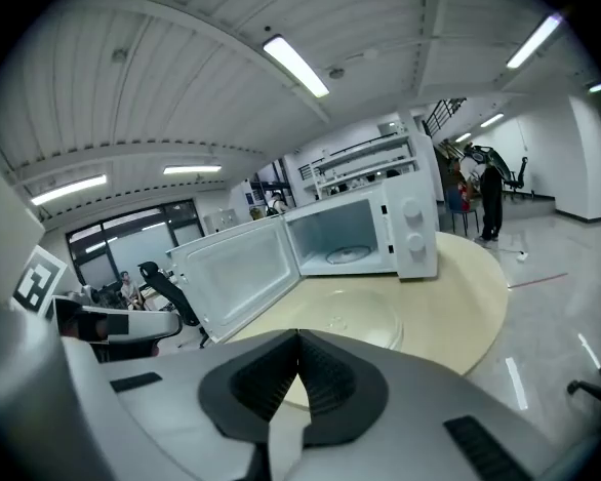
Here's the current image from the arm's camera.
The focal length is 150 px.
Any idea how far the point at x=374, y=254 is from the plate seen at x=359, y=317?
235 millimeters
